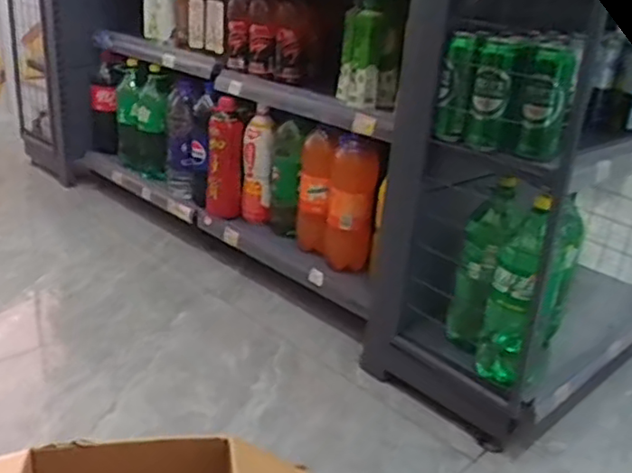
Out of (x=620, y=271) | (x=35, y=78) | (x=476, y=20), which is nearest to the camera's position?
(x=476, y=20)

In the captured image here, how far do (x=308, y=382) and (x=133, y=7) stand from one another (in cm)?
131.4

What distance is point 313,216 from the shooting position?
5.075ft

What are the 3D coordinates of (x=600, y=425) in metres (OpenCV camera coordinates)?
(0.558, 0.371, 1.252)

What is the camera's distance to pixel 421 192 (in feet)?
3.66

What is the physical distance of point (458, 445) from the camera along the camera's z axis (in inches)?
46.24

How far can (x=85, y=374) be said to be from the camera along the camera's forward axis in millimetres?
1304

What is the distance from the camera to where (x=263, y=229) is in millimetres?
1726

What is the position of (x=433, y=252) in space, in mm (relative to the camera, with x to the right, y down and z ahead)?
(215, 29, 1168)

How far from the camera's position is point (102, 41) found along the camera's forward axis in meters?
2.11

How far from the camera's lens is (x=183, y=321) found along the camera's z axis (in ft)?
4.75

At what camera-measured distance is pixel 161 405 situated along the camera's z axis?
115.3 centimetres

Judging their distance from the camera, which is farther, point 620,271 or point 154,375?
point 620,271

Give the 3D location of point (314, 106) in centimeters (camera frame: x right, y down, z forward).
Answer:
(-0.4, -30.1, 148.2)

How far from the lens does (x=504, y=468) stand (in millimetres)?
1133

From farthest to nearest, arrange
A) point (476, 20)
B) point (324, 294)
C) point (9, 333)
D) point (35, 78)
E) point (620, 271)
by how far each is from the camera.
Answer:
point (35, 78)
point (620, 271)
point (324, 294)
point (9, 333)
point (476, 20)

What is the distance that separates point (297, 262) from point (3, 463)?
96.0cm

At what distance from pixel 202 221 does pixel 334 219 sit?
46.5cm

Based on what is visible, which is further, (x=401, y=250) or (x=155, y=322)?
(x=155, y=322)

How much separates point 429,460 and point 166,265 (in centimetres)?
101.3

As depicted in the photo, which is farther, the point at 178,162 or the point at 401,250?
the point at 178,162

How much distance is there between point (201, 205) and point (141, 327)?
47.8 cm

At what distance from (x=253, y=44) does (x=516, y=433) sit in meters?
1.11
